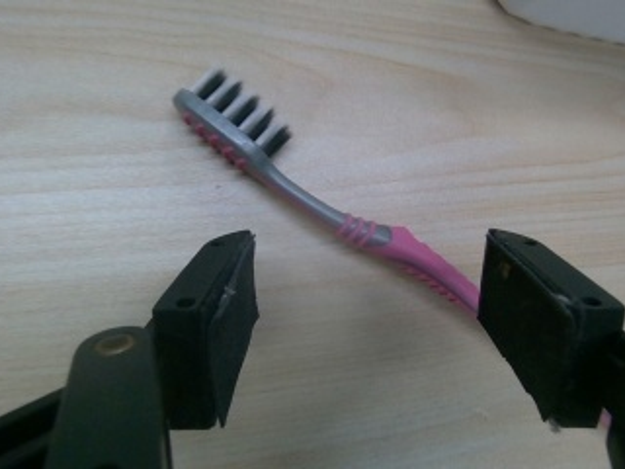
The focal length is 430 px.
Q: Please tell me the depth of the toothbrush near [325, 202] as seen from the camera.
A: 13.0 cm
